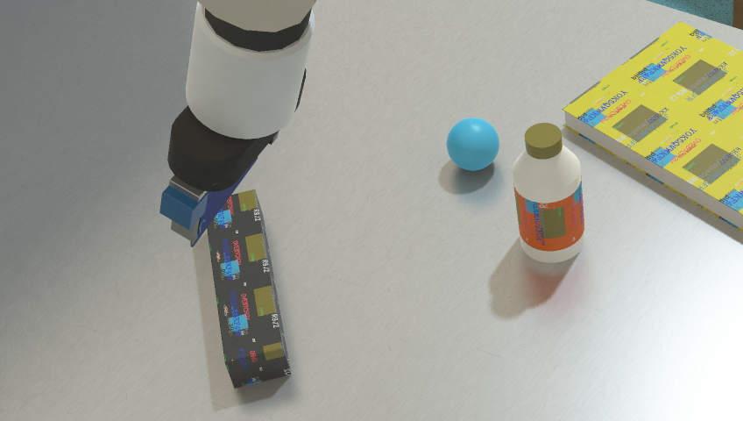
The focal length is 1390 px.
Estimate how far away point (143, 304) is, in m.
1.240
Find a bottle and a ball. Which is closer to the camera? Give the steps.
Bottle: pixel (548, 196), depth ≈ 114.1 cm
Ball: pixel (472, 144), depth ≈ 125.9 cm
Depths: 114.1 < 125.9
Closer: bottle
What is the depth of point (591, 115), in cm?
128.9
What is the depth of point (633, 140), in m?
1.257
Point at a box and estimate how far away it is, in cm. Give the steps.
Position in the image: (246, 293)
Edge pixels: (216, 293), (275, 283)
Apparent size = √((275 - 216)² + (293 - 283)²) = 60 px
Actual size ≈ 5.1 cm
Distance = focal length × actual size / apparent size = 1390 × 5.1 / 60 = 118.1 cm
